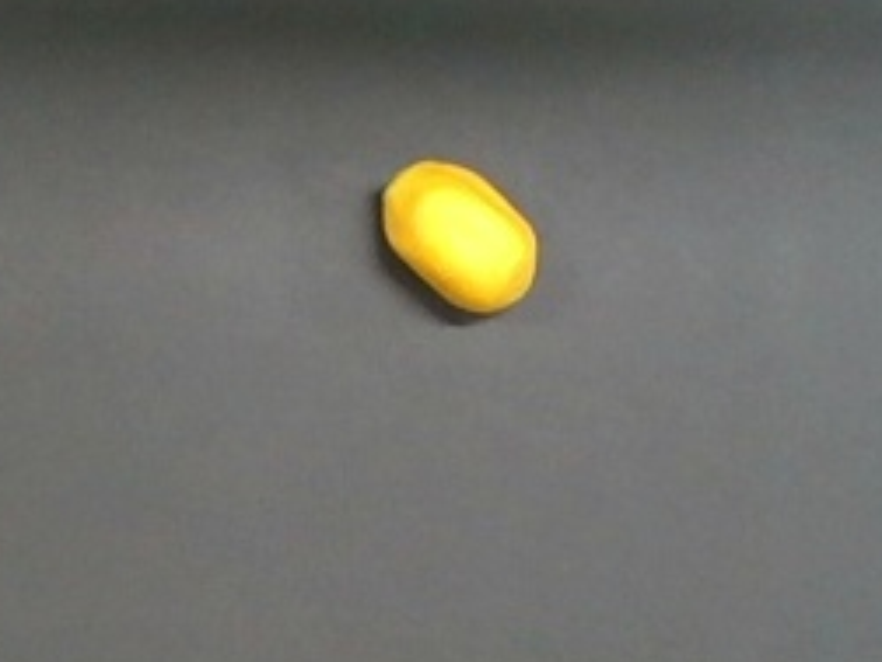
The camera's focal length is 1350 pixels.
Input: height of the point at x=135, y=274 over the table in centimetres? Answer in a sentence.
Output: It's 0.0 cm up.
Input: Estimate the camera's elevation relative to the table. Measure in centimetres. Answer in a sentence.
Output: The camera is at 66.7 cm.
